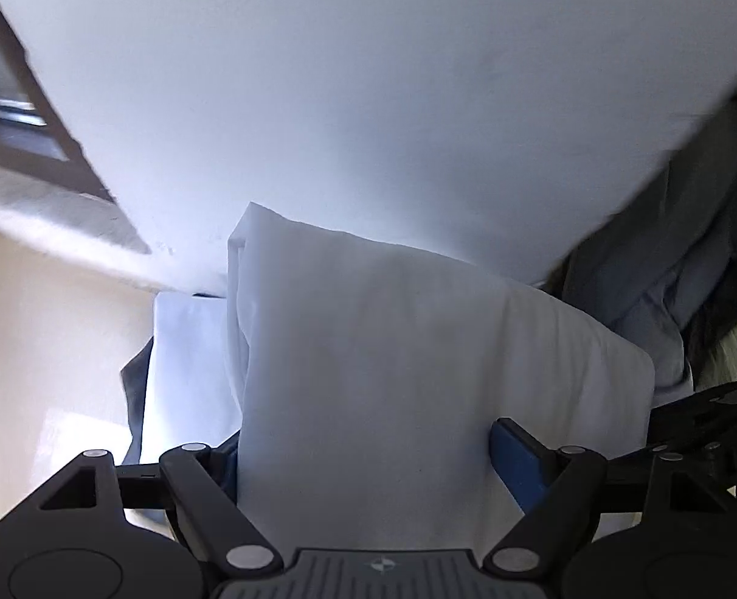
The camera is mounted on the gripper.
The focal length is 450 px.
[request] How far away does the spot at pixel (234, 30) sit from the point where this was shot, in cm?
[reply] 16.0 cm
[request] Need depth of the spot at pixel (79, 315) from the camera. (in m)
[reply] 0.502 m
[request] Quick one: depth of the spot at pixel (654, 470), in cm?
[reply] 7.8 cm
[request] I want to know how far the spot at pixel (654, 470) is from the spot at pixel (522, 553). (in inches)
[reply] 1.7 in
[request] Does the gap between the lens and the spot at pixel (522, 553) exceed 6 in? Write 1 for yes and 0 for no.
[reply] 0
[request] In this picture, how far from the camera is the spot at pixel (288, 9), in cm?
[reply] 14.5 cm
